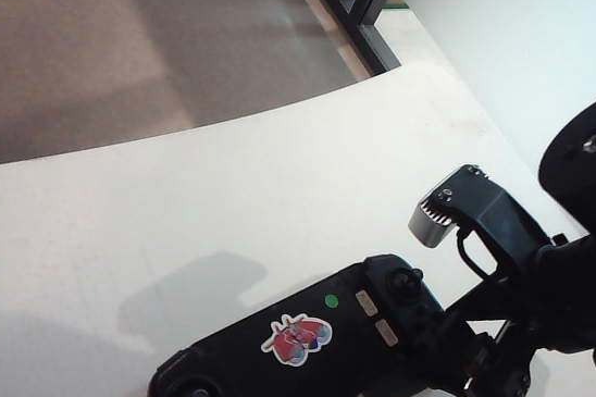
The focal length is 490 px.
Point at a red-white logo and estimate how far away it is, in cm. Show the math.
Pixel: (296, 339)
Endpoints: (271, 328), (321, 349)
Size in the image = √((321 − 271)² + (349 − 328)²) = 54 px
Actual size ≈ 3.7 cm
Depth = focal length × actual size / size in the image = 490 × 3.7 / 54 = 33.6 cm
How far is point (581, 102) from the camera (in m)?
1.097
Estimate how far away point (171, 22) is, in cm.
145.2
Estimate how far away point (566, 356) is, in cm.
45.8
